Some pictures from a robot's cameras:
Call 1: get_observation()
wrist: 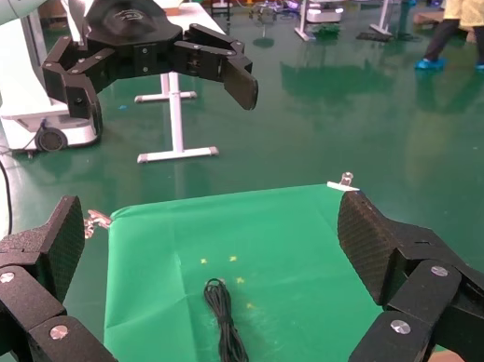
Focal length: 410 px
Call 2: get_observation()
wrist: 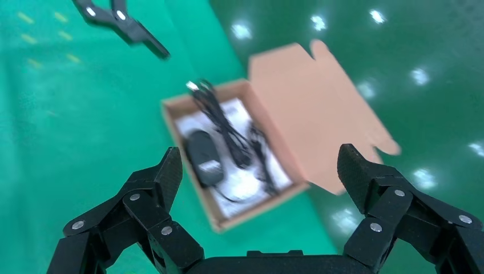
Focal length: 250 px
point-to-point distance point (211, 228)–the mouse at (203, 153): 0.131 m.
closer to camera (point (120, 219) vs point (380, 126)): Point (120, 219).
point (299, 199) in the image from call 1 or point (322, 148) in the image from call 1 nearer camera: Point (299, 199) in the image from call 1.
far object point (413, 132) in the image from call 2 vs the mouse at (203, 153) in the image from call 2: Point (413, 132) in the image from call 2.
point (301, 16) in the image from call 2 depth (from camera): 0.710 m.
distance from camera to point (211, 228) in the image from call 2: 0.419 m.
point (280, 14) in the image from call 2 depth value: 0.717 m.
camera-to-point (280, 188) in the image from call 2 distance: 0.484 m.
